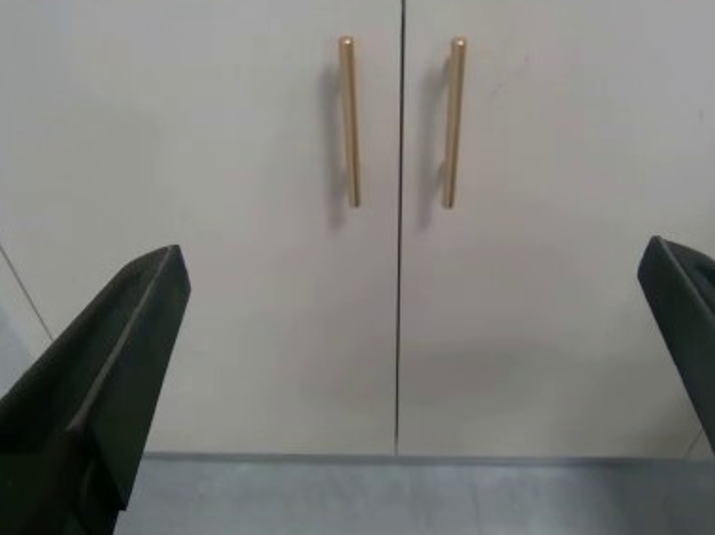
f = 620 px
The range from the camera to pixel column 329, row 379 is 72.3 cm.
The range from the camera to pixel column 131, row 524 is 86.4 cm.
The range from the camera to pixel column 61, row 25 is 45.1 cm.
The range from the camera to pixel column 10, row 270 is 62.3 cm.
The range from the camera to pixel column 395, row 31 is 44.1 cm.
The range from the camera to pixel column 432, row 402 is 75.0 cm.
